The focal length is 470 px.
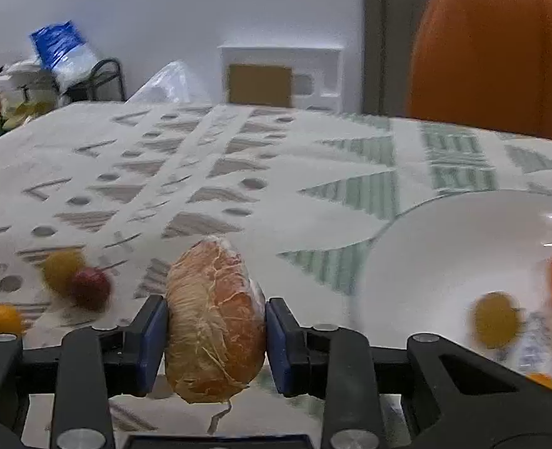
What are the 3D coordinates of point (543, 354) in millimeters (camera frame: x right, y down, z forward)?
(138, 67, 203)

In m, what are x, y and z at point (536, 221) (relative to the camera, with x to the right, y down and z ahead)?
(0.161, 0.001, 0.256)

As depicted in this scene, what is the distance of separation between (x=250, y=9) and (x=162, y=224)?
1517mm

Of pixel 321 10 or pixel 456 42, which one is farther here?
pixel 321 10

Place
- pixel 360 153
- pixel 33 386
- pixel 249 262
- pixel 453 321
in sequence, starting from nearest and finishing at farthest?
pixel 33 386 → pixel 453 321 → pixel 249 262 → pixel 360 153

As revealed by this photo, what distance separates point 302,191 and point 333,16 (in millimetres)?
1400

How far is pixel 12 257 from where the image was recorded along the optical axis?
0.28 meters

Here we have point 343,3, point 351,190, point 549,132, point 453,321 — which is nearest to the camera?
point 453,321

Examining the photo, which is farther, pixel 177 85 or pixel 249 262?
pixel 177 85

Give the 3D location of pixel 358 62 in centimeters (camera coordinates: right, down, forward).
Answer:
(30.7, -57.5, 159.7)

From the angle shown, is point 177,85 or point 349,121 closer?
point 349,121

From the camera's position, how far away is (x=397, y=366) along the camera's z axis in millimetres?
91

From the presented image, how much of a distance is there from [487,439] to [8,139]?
547 mm

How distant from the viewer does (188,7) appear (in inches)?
64.72

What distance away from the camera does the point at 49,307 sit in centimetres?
24.7

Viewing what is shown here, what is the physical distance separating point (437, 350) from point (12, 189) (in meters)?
0.38

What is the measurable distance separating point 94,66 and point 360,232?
1711 mm

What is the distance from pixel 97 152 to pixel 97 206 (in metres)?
0.12

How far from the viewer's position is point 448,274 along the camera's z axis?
0.808 ft

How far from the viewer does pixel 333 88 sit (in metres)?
1.65

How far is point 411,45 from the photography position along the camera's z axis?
1514 mm

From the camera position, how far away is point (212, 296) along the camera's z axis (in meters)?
0.13

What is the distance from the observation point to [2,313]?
21.4 cm
